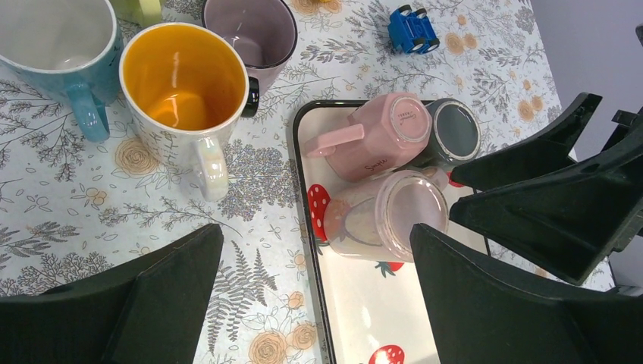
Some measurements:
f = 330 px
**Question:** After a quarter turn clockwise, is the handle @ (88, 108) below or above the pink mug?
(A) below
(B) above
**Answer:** (B) above

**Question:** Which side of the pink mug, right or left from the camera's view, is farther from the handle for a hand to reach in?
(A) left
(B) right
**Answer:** (B) right

